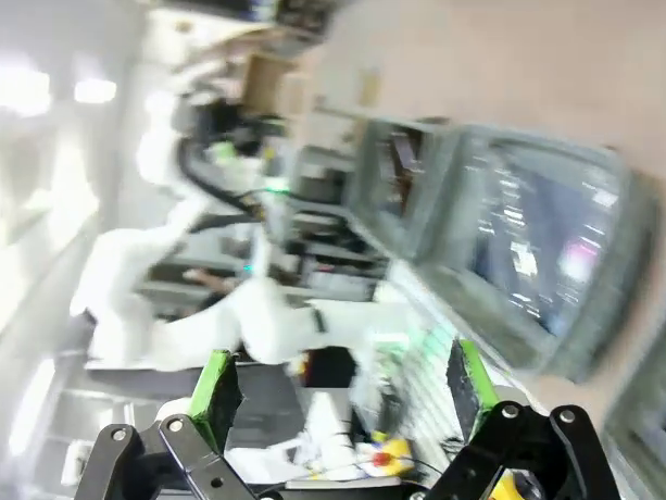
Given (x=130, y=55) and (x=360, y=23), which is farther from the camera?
(x=130, y=55)

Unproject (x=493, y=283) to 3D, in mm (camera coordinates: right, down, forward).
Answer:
(219, 44, 508)

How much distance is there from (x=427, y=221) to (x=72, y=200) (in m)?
3.34

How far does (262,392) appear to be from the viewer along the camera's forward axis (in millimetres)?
3654

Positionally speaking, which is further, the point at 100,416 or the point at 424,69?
the point at 100,416

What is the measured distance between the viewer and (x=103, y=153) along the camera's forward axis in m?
3.50

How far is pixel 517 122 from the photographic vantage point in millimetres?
498

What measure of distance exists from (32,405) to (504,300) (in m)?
3.17

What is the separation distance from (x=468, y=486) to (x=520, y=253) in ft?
1.49

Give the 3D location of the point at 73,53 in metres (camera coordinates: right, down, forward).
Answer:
(-2.045, -1.570, 2.384)

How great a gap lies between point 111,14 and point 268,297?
12.219ft

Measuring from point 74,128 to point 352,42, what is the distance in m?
2.54

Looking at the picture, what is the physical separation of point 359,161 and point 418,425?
24.11 inches

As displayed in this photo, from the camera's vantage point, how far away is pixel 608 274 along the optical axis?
0.28m

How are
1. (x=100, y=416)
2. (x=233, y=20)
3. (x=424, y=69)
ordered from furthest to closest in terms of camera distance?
(x=233, y=20)
(x=100, y=416)
(x=424, y=69)

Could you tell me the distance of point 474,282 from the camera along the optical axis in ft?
1.73

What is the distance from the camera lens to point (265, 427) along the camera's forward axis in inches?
131.69

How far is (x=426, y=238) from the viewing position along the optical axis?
552 millimetres

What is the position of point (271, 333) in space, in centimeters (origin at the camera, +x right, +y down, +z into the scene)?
(-13.1, 17.6, 82.2)

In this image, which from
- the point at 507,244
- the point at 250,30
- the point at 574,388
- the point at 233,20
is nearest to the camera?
the point at 574,388

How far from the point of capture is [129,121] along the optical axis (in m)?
4.26

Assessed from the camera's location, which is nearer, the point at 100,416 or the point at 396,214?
the point at 396,214

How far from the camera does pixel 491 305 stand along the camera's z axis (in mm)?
472
